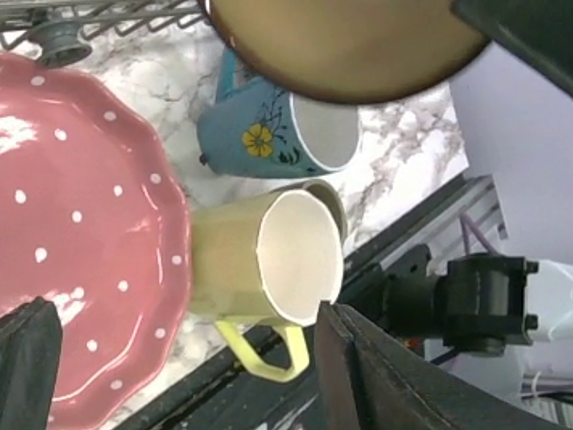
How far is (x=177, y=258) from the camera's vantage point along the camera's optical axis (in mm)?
380

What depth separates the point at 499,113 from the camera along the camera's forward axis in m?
0.845

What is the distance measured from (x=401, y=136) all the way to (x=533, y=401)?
17.72 inches

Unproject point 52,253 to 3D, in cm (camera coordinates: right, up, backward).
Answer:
(-12.5, -2.1, -32.5)

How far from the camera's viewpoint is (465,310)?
0.574 meters

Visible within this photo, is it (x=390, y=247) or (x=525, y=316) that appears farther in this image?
(x=390, y=247)

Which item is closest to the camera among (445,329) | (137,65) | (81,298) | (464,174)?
(81,298)

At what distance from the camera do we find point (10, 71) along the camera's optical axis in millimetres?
308

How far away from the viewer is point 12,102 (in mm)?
316

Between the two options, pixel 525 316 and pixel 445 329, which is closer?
pixel 525 316

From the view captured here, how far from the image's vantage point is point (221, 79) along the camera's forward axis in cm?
47.3

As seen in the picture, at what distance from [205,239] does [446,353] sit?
1.435 ft

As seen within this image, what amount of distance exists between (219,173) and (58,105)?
0.173m

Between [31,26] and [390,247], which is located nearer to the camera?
[31,26]

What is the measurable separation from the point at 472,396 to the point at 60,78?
0.296 metres

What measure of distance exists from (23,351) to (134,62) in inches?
14.25

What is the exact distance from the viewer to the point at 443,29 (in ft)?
0.641

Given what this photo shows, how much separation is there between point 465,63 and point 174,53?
1.070 ft

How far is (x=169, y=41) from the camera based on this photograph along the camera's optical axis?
1.555 feet

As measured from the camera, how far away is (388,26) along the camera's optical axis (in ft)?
0.675

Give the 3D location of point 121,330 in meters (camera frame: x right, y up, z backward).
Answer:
(-0.095, -0.067, -0.354)

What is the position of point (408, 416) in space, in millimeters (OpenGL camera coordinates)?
(16, -27, -84)

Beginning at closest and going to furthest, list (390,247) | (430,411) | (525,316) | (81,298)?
(430,411) < (81,298) < (525,316) < (390,247)
